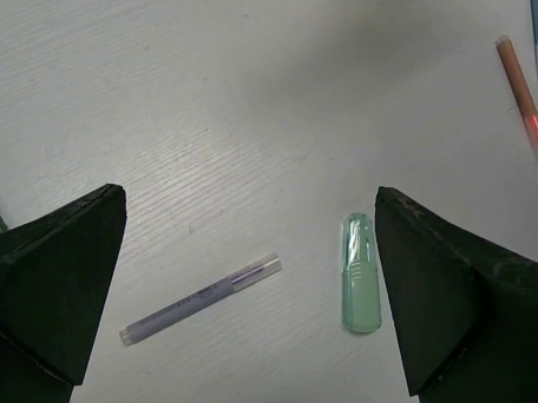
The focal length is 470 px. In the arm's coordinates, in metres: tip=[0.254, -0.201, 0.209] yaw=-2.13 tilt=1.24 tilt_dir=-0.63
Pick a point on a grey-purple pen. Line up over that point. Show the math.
Grey-purple pen: at (201, 298)
Where the gripper would land: (208, 258)
Error right in the image ≈ -0.004 m
Error up in the image ≈ -0.027 m
Image right, in the arm's axes = (cos(yaw), sin(yaw)) = (cos(-2.13), sin(-2.13)) = (-0.531, -0.848)
Image up, in the arm's axes = (-sin(yaw), cos(yaw)) = (0.848, -0.531)
Move = error right * image right + error up * image up = -0.004 * (-0.531, -0.848) + (-0.027) * (0.848, -0.531) = (-0.021, 0.018) m
Goal = tip + move = (0.254, -0.201) + (-0.021, 0.018) = (0.233, -0.183) m
Length of the move = sqrt((-0.021)^2 + 0.018^2) = 0.028 m
Already lined up (within 0.02 m)? 0.028 >= 0.02, so no
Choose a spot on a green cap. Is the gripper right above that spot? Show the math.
Green cap: at (360, 272)
Where the gripper would land: (208, 258)
Error right in the image ≈ 0.110 m
Error up in the image ≈ -0.009 m
Image right, in the arm's axes = (cos(yaw), sin(yaw)) = (cos(-2.13), sin(-2.13)) = (-0.531, -0.848)
Image up, in the arm's axes = (-sin(yaw), cos(yaw)) = (0.848, -0.531)
Move = error right * image right + error up * image up = 0.110 * (-0.531, -0.848) + (-0.009) * (0.848, -0.531) = (-0.066, -0.089) m
Goal = tip + move = (0.254, -0.201) + (-0.066, -0.089) = (0.188, -0.290) m
Length of the move = sqrt((-0.066)^2 + (-0.089)^2) = 0.111 m
Lined up (within 0.02 m)? 0.111 >= 0.02, so no
